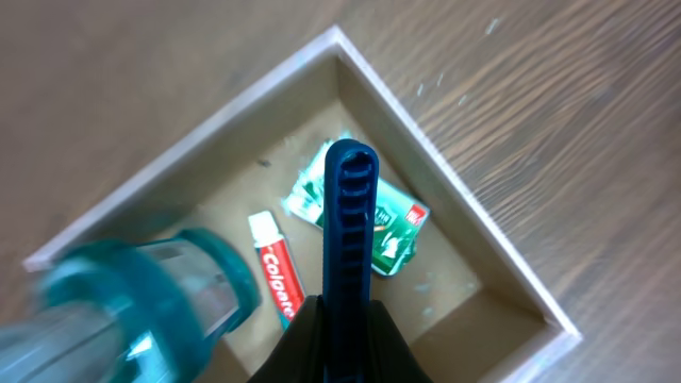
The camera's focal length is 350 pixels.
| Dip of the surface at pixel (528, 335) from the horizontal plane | 88° |
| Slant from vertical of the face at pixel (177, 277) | 0° |
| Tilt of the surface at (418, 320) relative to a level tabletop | 1° |
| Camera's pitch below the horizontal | 86° |
